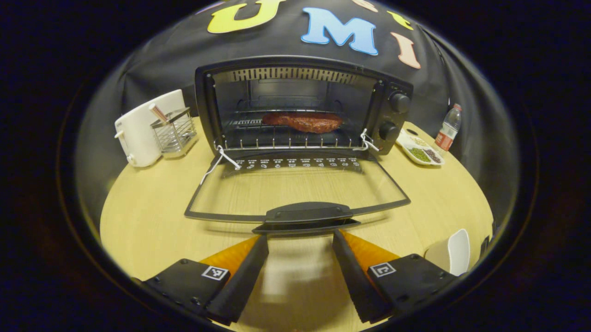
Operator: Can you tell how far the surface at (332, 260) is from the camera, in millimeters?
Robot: I'd estimate 140 mm.
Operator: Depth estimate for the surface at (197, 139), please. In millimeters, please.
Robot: Roughly 349 mm.
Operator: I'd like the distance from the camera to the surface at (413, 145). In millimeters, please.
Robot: About 354 mm from the camera.
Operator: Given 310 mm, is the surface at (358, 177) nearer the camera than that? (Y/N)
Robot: Y
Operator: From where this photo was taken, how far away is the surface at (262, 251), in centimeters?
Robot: 12.1 cm, roughly.
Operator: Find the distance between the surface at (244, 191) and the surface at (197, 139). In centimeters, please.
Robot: Roughly 28.2 cm in a straight line.
